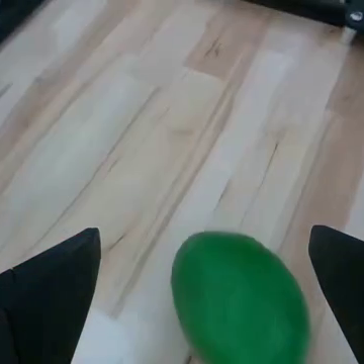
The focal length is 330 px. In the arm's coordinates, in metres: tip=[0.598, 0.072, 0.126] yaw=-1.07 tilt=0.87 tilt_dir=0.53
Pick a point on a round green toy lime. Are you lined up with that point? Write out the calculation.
Round green toy lime: pixel (238, 296)
Where the gripper would land if it went straight down: (201, 284)
Gap right in the picture: about 0.017 m
Gap up in the picture: about -0.006 m
Picture right, in the arm's axes = (cos(yaw), sin(yaw)) = (cos(-1.07), sin(-1.07)) = (0.480, -0.877)
Picture up, in the arm's axes = (-sin(yaw), cos(yaw)) = (0.877, 0.480)
Move = gap right * picture right + gap up * picture up = 0.017 * (0.480, -0.877) + (-0.006) * (0.877, 0.480) = (0.003, -0.018) m
Goal = tip + move = (0.598, 0.072) + (0.003, -0.018) = (0.601, 0.054) m
Distance to move = sqrt(0.003^2 + (-0.018)^2) = 0.018 m
Lined up (within 0.02 m)? 0.018 < 0.02, so yes
